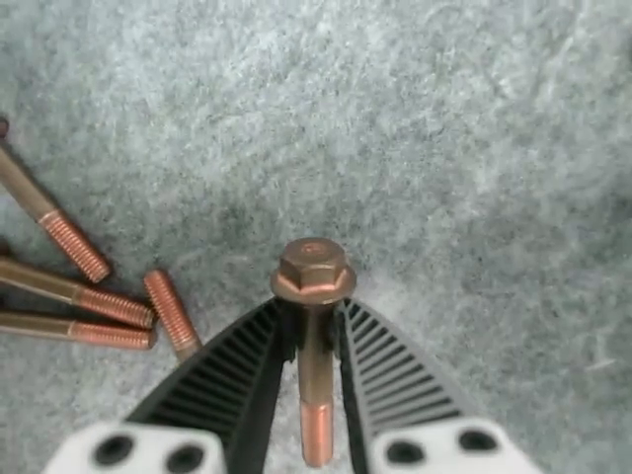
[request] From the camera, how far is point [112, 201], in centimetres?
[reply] 16.3 cm
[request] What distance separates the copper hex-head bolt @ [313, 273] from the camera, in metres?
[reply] 0.103 m
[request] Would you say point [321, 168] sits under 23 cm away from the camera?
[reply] Yep
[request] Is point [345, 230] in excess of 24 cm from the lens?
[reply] Nope
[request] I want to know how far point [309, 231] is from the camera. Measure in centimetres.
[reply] 15.4 cm
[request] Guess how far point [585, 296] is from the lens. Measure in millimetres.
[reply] 146 mm
